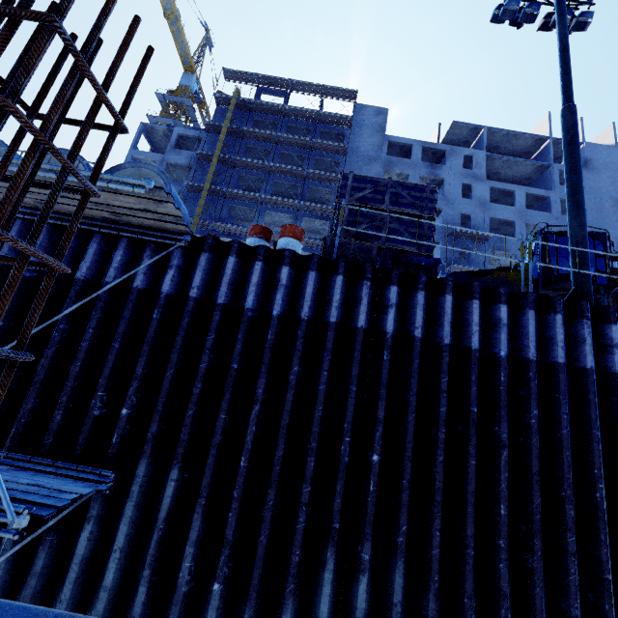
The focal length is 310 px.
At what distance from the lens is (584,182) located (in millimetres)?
35500

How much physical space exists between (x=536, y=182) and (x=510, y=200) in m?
4.91

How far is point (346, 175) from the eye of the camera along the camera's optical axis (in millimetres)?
7340

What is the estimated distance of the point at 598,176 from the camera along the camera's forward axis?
35844mm

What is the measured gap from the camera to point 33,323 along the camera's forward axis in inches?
51.0

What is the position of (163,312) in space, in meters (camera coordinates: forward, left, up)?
(5.36, 2.52, -0.06)

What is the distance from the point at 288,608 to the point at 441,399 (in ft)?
12.2

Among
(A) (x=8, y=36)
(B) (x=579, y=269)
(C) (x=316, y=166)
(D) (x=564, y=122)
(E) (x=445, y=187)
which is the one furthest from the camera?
(C) (x=316, y=166)

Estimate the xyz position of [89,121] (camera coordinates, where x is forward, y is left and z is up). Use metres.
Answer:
(1.40, 1.00, 0.85)

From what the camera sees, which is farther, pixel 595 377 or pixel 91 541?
pixel 595 377

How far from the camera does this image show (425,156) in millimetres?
38188

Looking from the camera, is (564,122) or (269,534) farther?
(564,122)

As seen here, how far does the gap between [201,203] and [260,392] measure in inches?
1163

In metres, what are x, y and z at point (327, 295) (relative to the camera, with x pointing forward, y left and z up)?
(5.61, -0.34, 0.24)

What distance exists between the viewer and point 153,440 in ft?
15.6

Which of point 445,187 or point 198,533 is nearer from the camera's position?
point 198,533

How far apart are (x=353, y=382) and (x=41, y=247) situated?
609 cm

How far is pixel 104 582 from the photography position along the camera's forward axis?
425 centimetres

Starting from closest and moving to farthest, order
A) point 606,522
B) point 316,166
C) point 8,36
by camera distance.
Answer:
1. point 8,36
2. point 606,522
3. point 316,166

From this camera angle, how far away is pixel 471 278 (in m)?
10.5

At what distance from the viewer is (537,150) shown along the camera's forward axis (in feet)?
128

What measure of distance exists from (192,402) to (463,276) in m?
9.48

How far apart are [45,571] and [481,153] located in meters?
45.4
